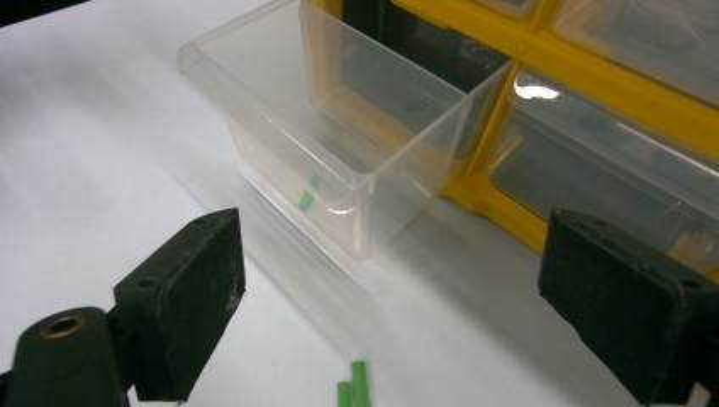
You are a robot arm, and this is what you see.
> Estimate depth: point (83, 316).
The estimated depth of point (83, 316) from the camera is 6.1 cm.
> What's the distance from my viewpoint to point (304, 148)?
Judging by eye, point (304, 148) is 13.8 cm from the camera.
> Can you tell me which is farther away, point (319, 321) or point (265, 197)?
Comparing point (319, 321) with point (265, 197), the object at greater depth is point (265, 197).
> how far away is point (265, 197) from point (319, 321)
The distance of point (319, 321) from point (265, 197) is about 9.3 cm.
> how far away is point (594, 158) from the camera in this shot
The camera depth at point (594, 158) is 17.4 cm.
> Camera-to-point (94, 95) range?
The distance from the camera to point (94, 95) is 30.5 cm.
